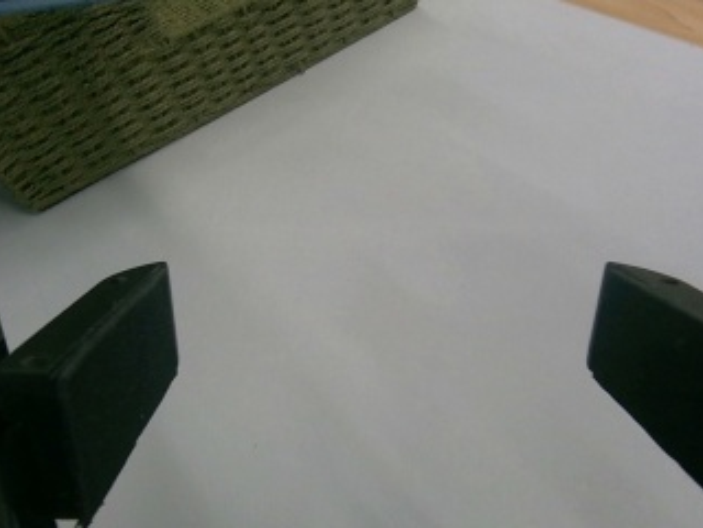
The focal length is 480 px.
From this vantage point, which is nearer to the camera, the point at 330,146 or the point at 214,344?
the point at 214,344

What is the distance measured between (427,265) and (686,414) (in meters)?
0.201

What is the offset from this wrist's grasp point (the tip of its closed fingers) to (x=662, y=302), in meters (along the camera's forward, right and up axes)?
(-0.032, 0.046, 0.000)

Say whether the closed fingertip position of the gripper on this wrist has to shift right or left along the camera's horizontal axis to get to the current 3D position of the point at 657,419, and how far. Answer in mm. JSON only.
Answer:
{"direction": "right", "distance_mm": 47}

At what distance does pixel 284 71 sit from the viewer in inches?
15.61

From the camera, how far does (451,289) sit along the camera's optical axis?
0.266m

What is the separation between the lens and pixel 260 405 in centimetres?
24.1

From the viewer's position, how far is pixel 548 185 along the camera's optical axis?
11.81 inches

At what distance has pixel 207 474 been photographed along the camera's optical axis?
22.5 cm

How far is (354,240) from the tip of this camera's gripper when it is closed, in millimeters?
183

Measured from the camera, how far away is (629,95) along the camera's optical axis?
339mm

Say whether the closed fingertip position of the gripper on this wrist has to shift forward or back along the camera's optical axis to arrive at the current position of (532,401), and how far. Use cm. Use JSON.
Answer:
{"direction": "forward", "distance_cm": 11.3}

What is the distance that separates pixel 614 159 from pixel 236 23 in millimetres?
281

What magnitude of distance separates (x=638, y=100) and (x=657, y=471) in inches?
9.86

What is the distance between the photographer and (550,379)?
9.07 inches

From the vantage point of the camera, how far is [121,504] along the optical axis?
22.1cm

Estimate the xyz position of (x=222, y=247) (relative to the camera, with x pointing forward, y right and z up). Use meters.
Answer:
(0.304, -0.083, 0.011)

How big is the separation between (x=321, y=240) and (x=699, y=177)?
0.753ft

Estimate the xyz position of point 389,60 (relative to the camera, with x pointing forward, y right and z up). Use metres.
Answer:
(0.399, 0.032, 0.170)

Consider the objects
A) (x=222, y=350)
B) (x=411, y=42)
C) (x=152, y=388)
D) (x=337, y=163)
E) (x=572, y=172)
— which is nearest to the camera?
(x=152, y=388)

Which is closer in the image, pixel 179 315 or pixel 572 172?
pixel 179 315

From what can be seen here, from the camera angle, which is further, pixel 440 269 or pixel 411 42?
pixel 411 42

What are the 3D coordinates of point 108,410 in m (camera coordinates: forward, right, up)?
(0.069, -0.036, -0.021)

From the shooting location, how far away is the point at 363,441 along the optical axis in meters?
0.225

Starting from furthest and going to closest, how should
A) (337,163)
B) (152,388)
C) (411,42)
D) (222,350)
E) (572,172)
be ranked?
1. (411,42)
2. (337,163)
3. (572,172)
4. (222,350)
5. (152,388)

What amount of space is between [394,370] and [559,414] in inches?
3.07

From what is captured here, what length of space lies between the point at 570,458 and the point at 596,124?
0.225 metres
